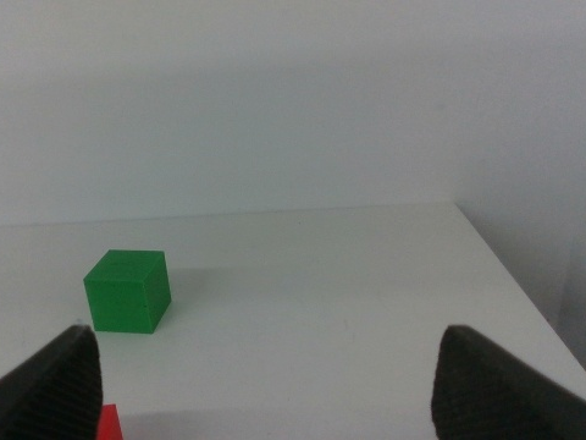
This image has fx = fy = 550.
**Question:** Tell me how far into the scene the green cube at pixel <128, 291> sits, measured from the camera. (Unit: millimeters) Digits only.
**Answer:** 444

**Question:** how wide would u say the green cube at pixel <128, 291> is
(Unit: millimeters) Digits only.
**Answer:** 72

